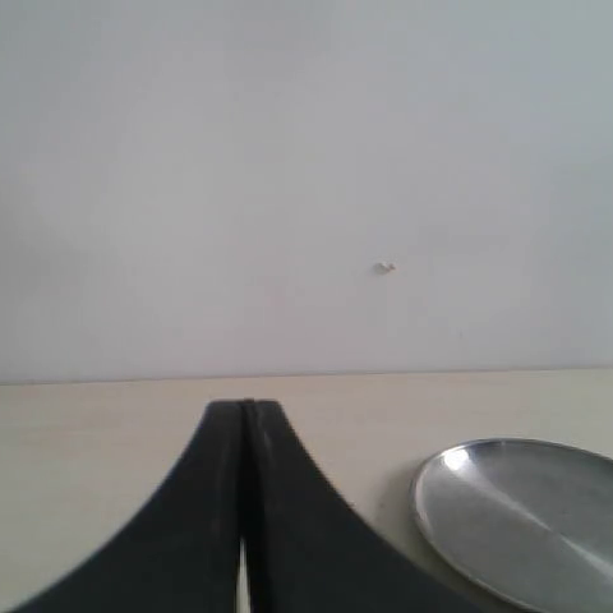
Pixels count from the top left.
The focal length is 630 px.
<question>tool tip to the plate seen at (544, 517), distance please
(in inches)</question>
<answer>16.7</answer>
